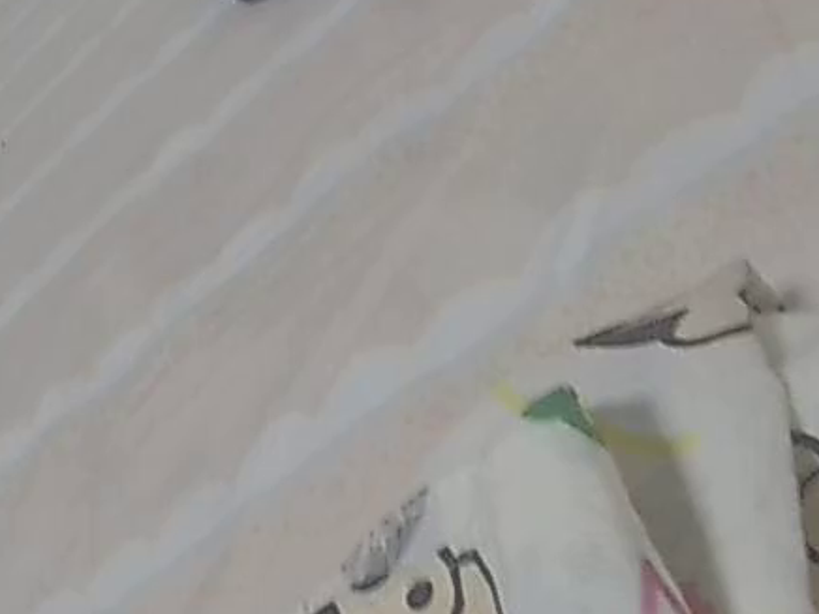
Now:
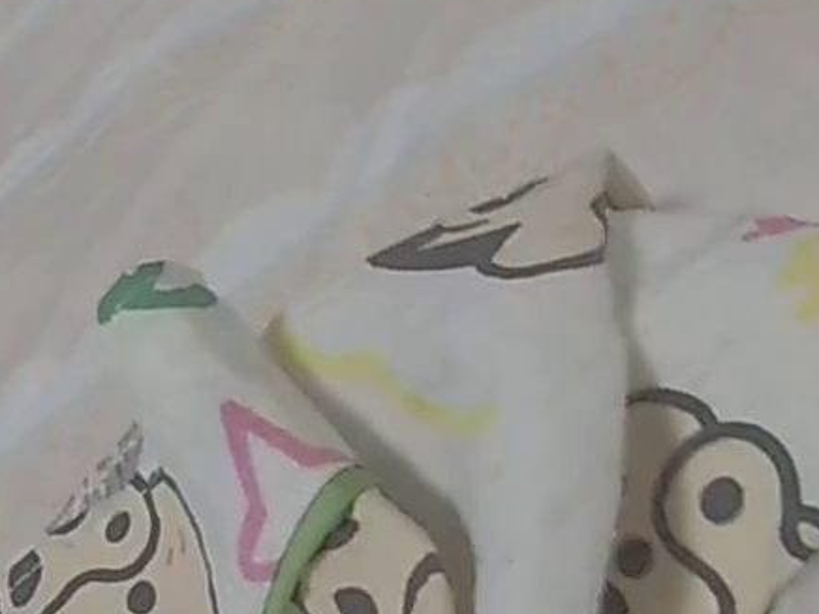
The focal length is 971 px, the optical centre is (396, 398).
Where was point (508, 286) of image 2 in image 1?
[682, 352]
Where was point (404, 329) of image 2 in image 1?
[616, 404]
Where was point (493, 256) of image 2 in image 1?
[669, 332]
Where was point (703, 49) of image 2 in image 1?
out of view
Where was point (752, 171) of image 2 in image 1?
out of view
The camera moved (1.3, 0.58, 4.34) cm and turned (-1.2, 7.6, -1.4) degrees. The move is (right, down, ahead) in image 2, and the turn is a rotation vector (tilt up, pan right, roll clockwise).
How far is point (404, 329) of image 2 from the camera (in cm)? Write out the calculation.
Match in image 1: (616, 404)
Lens distortion: small
Corrected for the turn = (616, 404) rotated by (1.2, -7.6, 1.4) degrees = (484, 387)
Parallax in x = 484 - 404 = 80 px
Pixels from centre = 484 - 396 = 88 px
Depth = (focal length · move right - pixels from centre · move ahead) / parallax = (971 · 1.3 - 88 · 4.34) / 80 = (1262.3 - 381.92) / 80 = 880.38 / 80 = 11.0 cm
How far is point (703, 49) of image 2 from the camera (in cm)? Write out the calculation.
Match in image 1: out of view, so can't triangulate
Estimated depth ≈ 13.5 cm
